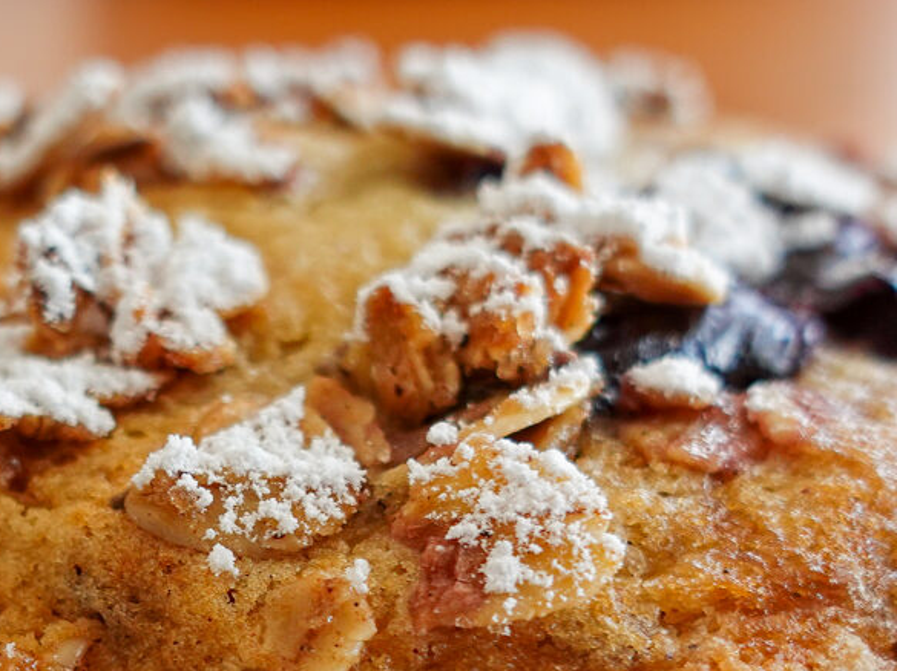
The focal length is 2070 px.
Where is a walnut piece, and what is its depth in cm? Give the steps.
Location: (468, 317)
Edges: (351, 366), (591, 268)
Size in pixels = √((591 - 351)² + (366 - 268)²) = 259 px
Real size ≈ 1.7 cm
Depth = focal length × real size / size in pixels = 2070 × 1.7 / 259 = 13.6 cm
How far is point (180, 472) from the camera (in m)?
0.13
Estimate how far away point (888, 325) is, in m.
0.15
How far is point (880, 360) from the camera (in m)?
0.15
